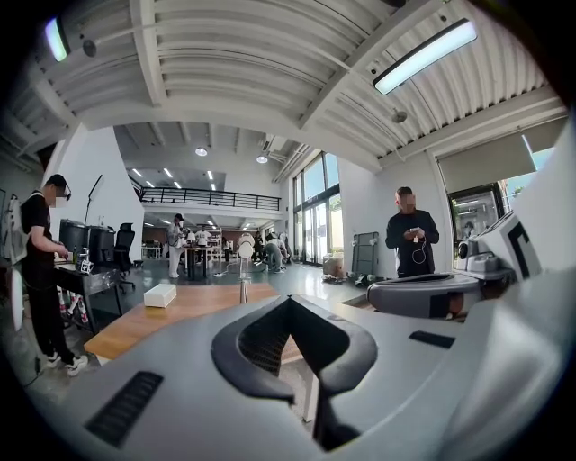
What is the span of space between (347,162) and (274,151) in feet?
13.480

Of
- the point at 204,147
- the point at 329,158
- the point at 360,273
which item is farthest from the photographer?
the point at 204,147

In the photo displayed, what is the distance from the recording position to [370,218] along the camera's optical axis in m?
2.821

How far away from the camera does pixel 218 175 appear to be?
6.983m

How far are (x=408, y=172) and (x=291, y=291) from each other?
3.250 m

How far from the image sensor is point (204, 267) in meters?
3.142

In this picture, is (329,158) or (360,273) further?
(329,158)

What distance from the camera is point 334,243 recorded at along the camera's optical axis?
436.4 cm

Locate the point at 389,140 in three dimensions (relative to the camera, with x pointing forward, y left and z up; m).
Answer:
(1.847, -1.817, 1.620)

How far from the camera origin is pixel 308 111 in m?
1.472

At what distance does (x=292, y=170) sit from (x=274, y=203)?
2180mm

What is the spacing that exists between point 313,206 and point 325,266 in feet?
8.552

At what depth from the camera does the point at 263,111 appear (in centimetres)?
144.0

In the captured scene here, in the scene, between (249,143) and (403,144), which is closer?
(403,144)

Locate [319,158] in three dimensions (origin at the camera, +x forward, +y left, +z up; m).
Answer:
(5.151, -1.302, 2.924)

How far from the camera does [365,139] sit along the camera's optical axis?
77.17 inches

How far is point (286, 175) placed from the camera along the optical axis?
699.4 cm

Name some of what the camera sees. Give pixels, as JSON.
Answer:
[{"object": "lamp", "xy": [244, 270]}]
